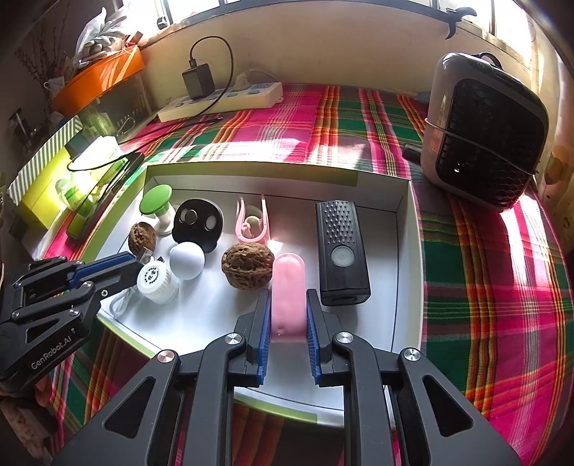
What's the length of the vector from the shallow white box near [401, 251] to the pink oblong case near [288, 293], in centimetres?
8.1 cm
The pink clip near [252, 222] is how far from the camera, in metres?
0.151 m
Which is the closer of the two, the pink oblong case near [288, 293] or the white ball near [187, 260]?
The pink oblong case
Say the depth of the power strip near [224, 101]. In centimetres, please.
30.6 cm
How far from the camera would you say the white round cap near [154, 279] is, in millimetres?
128 mm
